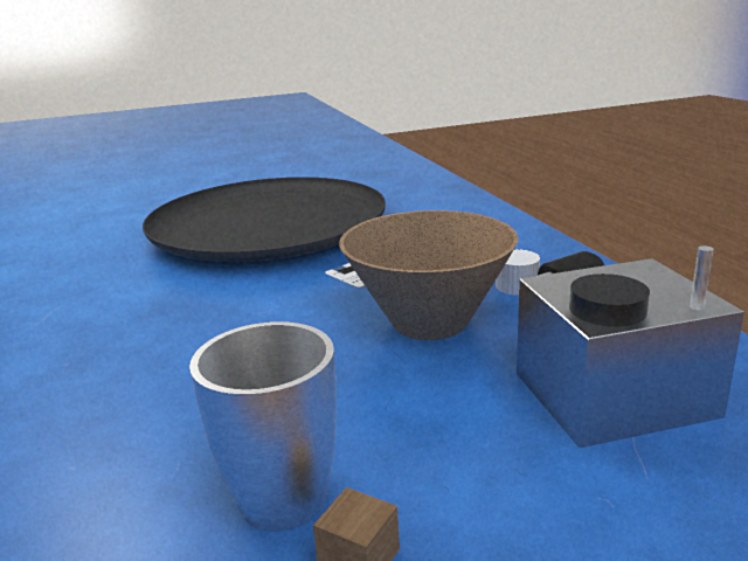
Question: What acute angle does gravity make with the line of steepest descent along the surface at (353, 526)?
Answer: 90 deg

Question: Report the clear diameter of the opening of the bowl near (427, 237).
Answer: 13 cm

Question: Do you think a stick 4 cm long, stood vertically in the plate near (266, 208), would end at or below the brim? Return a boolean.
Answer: False

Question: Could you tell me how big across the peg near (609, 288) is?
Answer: 4 cm

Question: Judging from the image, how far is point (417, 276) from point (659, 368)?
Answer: 16 cm

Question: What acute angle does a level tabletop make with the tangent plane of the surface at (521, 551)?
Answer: 0 deg

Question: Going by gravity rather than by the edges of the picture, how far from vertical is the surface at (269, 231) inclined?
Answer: 90 deg

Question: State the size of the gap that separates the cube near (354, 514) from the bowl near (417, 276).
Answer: 17 cm

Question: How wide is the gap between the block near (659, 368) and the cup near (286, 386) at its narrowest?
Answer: 14 cm

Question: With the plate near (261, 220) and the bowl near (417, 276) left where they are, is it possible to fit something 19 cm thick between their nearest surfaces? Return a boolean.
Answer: False

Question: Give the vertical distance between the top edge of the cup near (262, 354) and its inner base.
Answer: 9 cm

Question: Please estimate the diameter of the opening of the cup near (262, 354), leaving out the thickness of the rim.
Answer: 6 cm

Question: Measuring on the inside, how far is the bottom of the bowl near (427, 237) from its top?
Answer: 7 cm

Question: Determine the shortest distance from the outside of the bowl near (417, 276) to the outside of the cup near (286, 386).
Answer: 12 cm

